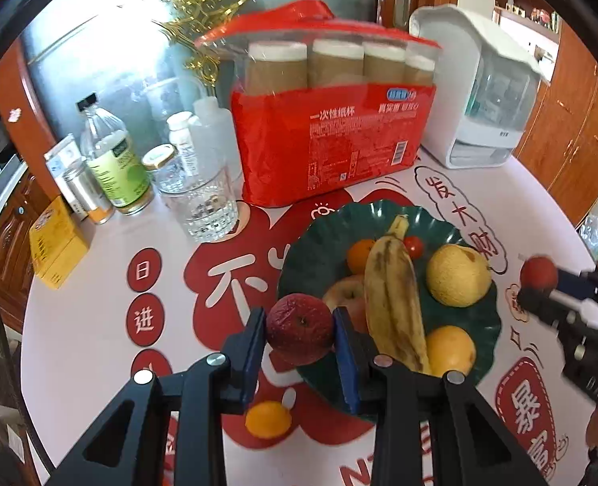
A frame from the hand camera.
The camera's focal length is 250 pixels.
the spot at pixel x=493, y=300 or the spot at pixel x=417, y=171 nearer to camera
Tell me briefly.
The spot at pixel x=493, y=300 is nearer the lens.

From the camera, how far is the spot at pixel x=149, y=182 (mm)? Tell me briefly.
318 mm.

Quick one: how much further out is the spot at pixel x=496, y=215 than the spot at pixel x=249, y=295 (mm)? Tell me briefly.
by 70 mm

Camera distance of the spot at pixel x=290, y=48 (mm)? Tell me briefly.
The spot at pixel x=290, y=48 sits about 168 mm away.

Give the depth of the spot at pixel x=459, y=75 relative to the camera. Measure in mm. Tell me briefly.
Looks like 237 mm.

